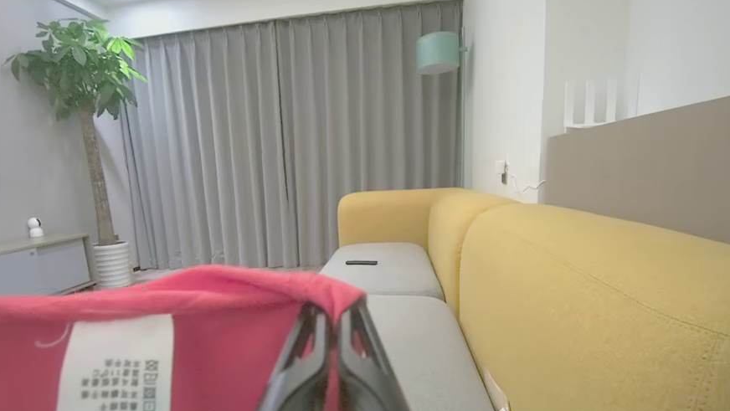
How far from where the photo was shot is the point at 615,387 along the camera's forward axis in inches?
15.99

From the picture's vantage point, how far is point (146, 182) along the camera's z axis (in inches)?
149.03

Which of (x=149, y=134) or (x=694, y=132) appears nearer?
(x=694, y=132)

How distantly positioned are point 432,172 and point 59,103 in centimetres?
291.2

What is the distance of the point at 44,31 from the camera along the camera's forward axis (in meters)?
2.84

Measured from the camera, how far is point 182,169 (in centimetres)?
375.5

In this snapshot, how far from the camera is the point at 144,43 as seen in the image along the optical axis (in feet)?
12.18

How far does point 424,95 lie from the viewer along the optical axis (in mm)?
3612

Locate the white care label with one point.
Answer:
[111, 403]

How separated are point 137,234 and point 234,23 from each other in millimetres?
2098

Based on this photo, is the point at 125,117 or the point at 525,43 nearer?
the point at 525,43

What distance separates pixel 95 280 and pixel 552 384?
124.38 inches

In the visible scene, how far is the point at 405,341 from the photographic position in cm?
102.5

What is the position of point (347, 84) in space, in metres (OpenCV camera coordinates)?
(-0.154, -0.990, 3.639)

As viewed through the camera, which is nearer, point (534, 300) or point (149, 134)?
point (534, 300)

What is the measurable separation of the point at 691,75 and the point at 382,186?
256.4 centimetres

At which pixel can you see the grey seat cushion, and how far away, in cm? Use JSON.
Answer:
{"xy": [437, 374], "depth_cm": 85.3}

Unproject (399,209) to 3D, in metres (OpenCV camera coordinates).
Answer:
(0.221, 0.032, 2.733)

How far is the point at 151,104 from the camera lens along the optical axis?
373.4cm
